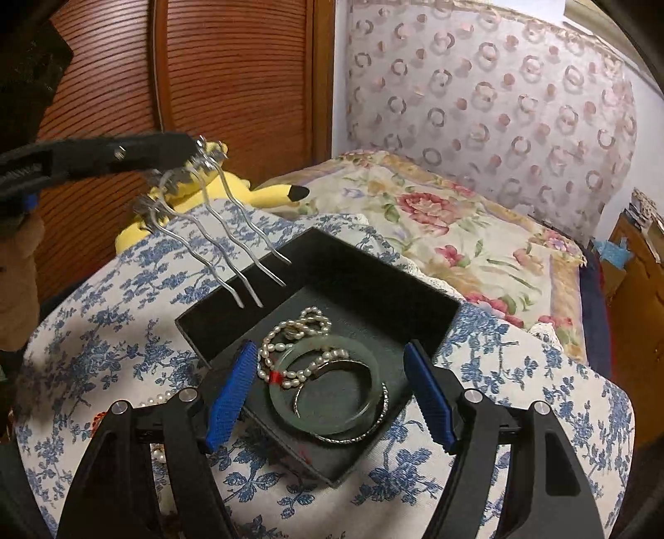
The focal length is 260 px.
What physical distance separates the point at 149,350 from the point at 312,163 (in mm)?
1272

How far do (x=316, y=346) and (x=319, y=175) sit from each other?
37.70 inches

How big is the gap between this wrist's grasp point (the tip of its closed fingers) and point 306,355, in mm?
54

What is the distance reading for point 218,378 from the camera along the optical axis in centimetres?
8.6

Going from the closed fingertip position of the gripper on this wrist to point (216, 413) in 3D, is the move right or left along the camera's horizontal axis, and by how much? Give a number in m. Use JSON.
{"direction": "left", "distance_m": 0.038}

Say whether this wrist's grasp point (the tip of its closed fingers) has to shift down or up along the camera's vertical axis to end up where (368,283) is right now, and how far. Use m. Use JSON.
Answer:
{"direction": "up", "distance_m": 0.034}

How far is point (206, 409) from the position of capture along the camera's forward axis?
2.78 inches

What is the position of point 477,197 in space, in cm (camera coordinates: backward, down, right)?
(-102.1, -38.9, 69.3)

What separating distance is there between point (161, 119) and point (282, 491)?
0.897m

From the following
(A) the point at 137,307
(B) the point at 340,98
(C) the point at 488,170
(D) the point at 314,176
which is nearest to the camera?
(A) the point at 137,307

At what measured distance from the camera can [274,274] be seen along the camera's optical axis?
7.42 inches

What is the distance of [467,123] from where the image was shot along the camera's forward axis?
4.423 ft

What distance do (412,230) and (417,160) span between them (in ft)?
4.265

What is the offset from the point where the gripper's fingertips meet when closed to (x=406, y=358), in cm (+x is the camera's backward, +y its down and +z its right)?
(2.1, -0.1, 3.3)

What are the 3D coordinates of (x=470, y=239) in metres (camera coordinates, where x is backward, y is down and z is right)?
(-0.789, -0.141, 0.486)

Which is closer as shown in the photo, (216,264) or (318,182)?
(216,264)

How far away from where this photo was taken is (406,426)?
14.3cm

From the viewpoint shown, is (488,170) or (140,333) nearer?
(140,333)

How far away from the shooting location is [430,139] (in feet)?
5.222

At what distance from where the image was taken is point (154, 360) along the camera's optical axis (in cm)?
16.9

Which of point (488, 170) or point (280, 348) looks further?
point (488, 170)

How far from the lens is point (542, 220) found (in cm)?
137.2

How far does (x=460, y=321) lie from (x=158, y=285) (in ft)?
0.992

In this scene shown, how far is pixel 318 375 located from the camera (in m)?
0.167

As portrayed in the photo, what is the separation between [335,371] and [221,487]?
0.375 feet

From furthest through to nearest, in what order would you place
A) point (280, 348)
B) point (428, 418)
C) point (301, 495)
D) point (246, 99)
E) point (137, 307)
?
point (246, 99), point (137, 307), point (280, 348), point (301, 495), point (428, 418)

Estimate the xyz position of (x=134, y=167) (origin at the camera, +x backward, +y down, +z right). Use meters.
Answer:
(-0.084, -0.053, -0.091)
